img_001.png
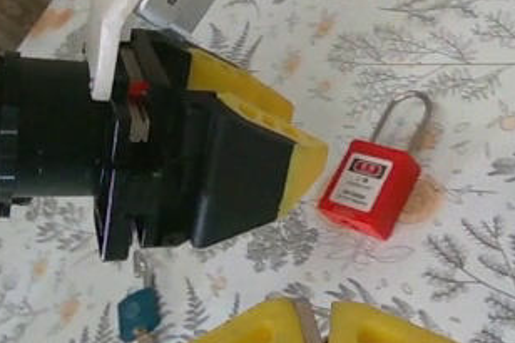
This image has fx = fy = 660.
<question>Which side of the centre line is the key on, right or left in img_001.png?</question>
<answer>Left.</answer>
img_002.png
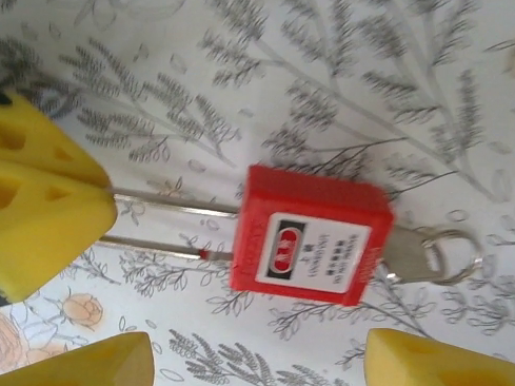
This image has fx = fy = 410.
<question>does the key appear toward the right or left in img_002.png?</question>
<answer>Right.</answer>
